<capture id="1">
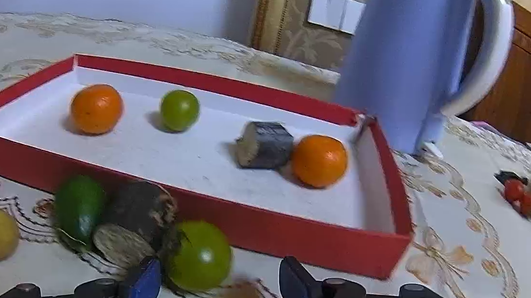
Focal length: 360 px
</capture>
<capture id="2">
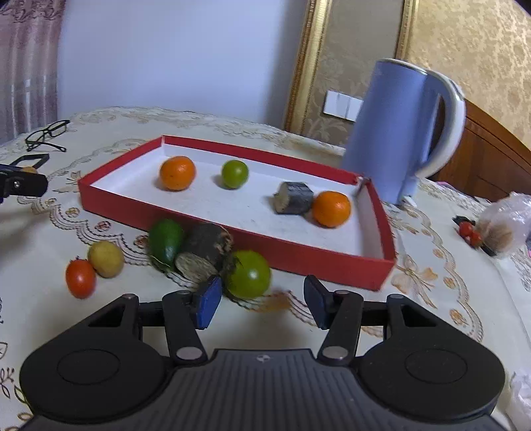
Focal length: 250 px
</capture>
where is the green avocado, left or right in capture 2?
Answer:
left
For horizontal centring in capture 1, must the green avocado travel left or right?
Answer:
right
